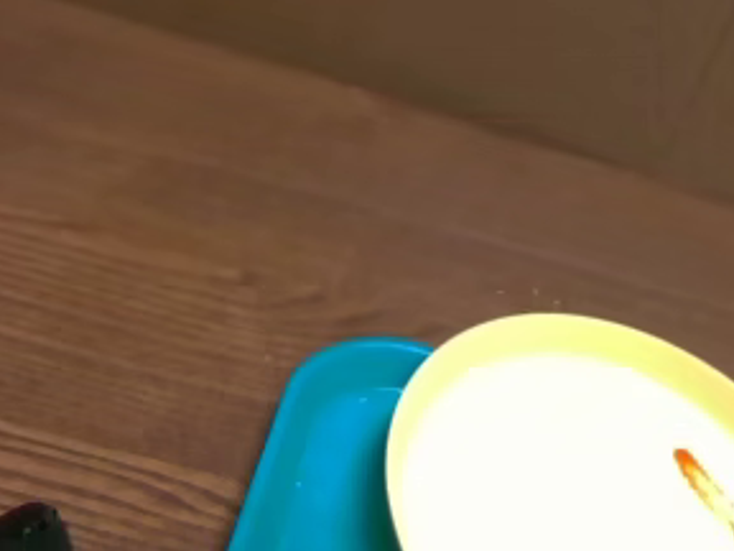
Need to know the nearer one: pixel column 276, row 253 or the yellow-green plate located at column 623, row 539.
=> the yellow-green plate located at column 623, row 539
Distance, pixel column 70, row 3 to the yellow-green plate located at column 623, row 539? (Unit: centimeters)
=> 52.0 centimeters
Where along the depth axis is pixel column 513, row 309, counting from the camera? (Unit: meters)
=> 0.427 meters
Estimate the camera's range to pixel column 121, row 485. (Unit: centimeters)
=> 29.1 centimeters
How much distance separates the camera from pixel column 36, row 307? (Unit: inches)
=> 13.9 inches
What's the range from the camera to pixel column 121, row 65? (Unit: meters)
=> 0.547 meters
